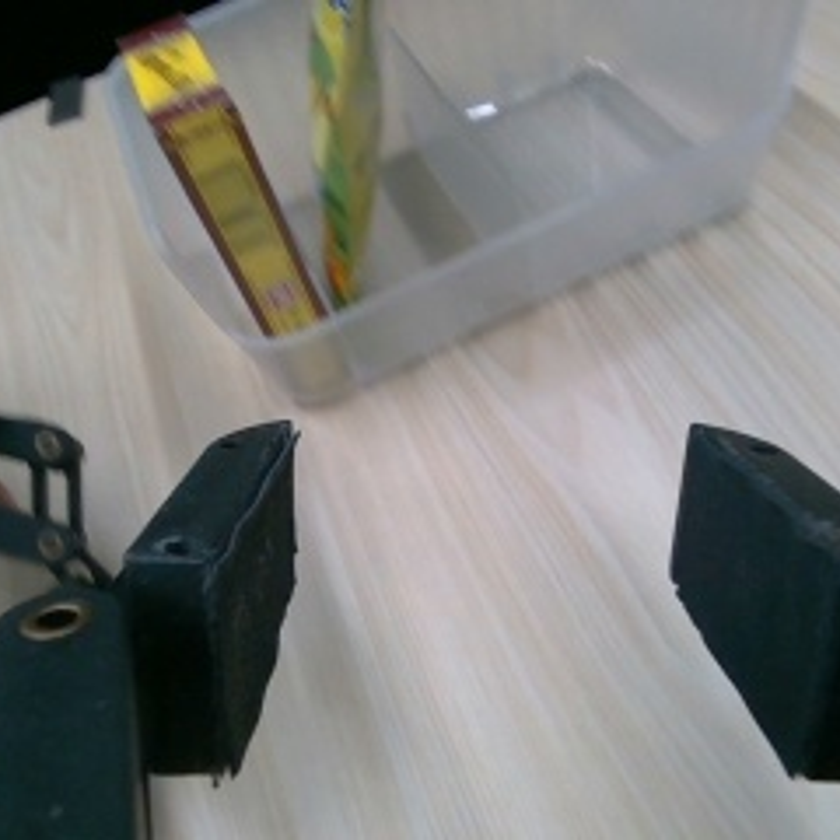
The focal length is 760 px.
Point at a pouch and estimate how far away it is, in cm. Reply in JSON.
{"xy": [348, 145], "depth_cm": 22.4}
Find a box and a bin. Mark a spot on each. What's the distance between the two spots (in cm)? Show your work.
Box: at (218, 180), depth ≈ 22.0 cm
Bin: at (512, 264), depth ≈ 27.3 cm
Gap across the image ≈ 9.3 cm
Depth gap = 27.3 - 22.0 = 5.3 cm
Distance = √(gap across the image² + depth gap²) = √(9.3² + 5.3²) = 10.7 cm
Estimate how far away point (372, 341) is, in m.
0.275
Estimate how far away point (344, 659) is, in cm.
24.5
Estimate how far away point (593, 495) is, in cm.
25.9
